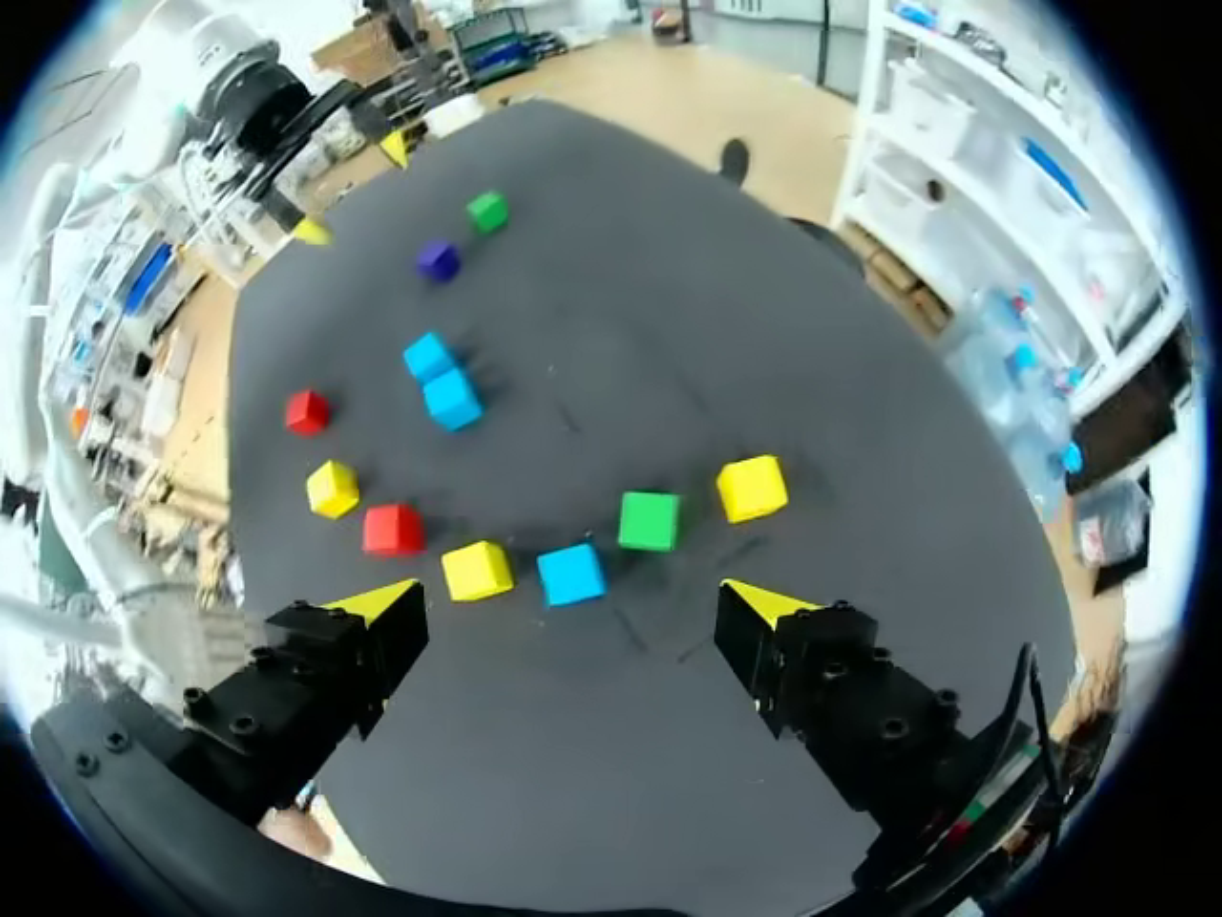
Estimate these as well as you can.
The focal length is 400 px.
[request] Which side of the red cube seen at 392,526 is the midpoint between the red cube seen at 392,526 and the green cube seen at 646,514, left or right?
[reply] Right.
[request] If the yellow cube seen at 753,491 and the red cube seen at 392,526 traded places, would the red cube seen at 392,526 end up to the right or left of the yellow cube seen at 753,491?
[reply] Right.
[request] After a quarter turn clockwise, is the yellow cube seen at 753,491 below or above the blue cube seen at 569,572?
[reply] Below.
